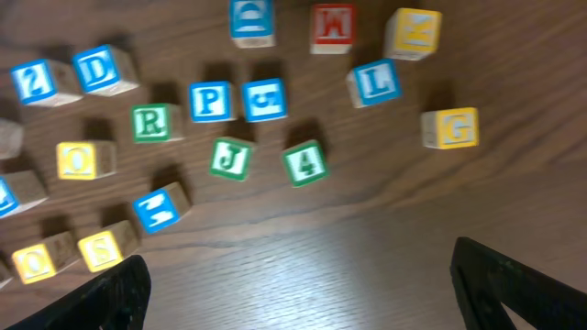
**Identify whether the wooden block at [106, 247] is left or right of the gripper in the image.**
Left, no doubt.

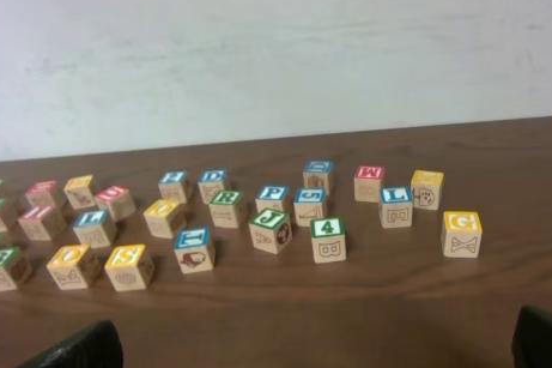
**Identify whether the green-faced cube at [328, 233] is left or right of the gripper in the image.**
Right, no doubt.

